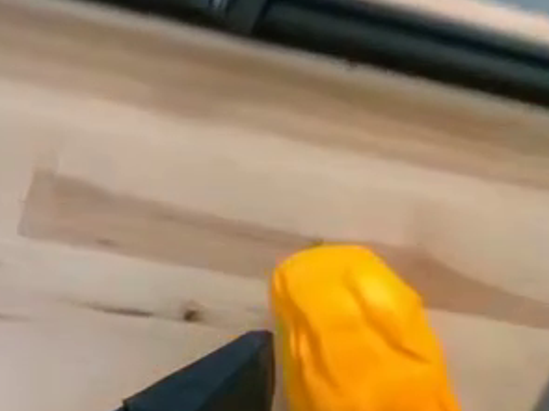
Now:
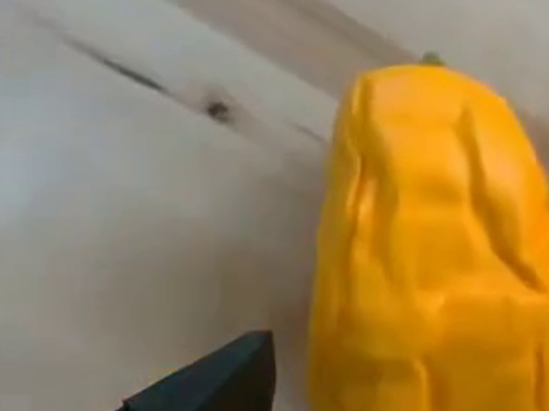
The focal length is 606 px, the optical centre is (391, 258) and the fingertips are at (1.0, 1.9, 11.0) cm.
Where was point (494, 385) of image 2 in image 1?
out of view
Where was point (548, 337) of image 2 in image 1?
[443, 389]
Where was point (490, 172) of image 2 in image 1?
[371, 301]
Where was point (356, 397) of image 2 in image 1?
out of view
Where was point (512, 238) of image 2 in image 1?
[397, 336]
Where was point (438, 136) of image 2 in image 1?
[333, 291]
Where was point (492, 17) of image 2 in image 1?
[351, 194]
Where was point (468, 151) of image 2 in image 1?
[354, 294]
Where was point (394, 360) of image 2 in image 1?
out of view
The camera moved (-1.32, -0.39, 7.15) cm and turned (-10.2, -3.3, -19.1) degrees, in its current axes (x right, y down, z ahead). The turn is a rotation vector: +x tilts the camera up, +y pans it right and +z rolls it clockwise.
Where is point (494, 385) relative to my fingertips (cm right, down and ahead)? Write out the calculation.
In image 1: out of view, so can't triangulate
Depth by eye ≈ 11.6 cm
Right of the camera = (x - centre x) * depth / focal length = (494 - 391) * 11.6 / 606 = 2.0 cm
Down from the camera = (y - centre y) * depth / focal length = (385 - 258) * 11.6 / 606 = 2.4 cm
From the fingertips = (right, down, depth) - fingertips = (2.0, 2.4, 11.6) - (1.0, 1.9, 11.0) = (1.0, 0.5, 0.6) cm
If I closed now, would that point be between the fingertips? yes
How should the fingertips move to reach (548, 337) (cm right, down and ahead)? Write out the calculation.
In image 1: (443, 389)
Lens distortion: small
Without the rotation = (443, 389) rotated by (10.2, 3.3, 19.1) degrees = (449, 297)
Shift in x = 449 - 548 = -99 px
Pixels from centre = 449 - 391 = 58 px
Depth = (focal length * move right - pixels from centre * move ahead) / shift = (606 * (-1.32) - 58 * 7.15) / (-99) = (-799.92 - 414.7) / (-99) = -1214.62 / (-99) = 12.3 cm
Right of the camera = (x - centre x) * depth / focal length = (548 - 391) * 12.3 / 606 = 3.2 cm
Down from the camera = (y - centre y) * depth / focal length = (337 - 258) * 12.3 / 606 = 1.6 cm
From the fingertips = (right, down, depth) - fingertips = (3.2, 1.6, 12.3) - (1.0, 1.9, 11.0) = (2.2, -0.3, 1.3) cm
If I closed now, would that point be between the fingertips? maybe
